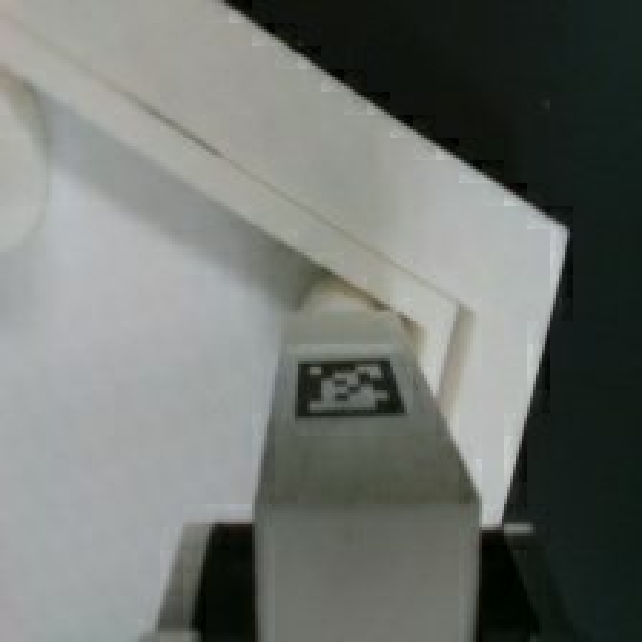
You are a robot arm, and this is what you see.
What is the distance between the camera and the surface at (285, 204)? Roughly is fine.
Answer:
12 cm or so.
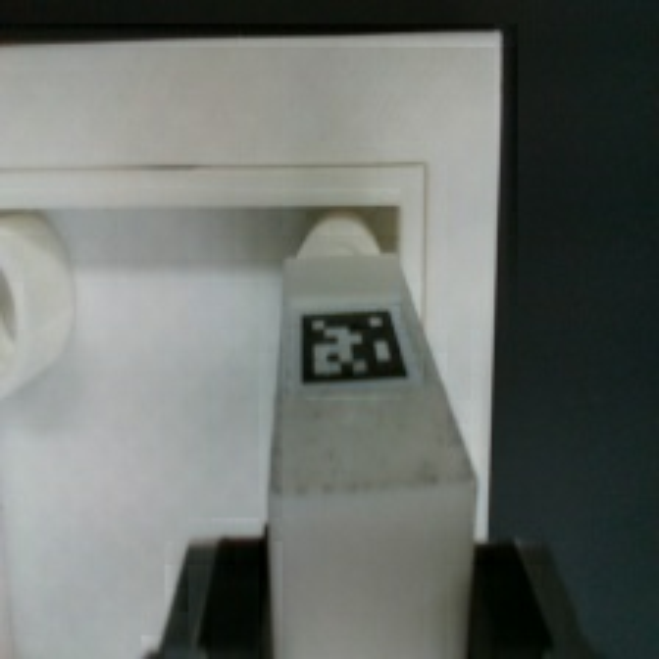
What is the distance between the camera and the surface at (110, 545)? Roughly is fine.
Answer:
18 cm or so.
